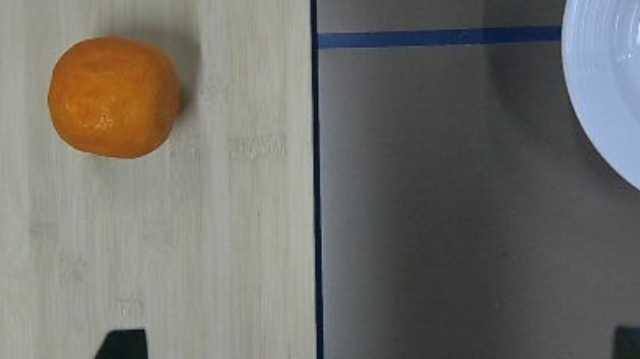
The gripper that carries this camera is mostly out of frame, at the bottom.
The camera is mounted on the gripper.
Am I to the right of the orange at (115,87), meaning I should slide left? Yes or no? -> yes
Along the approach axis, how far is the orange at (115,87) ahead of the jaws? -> About 0.27 m along the axis.
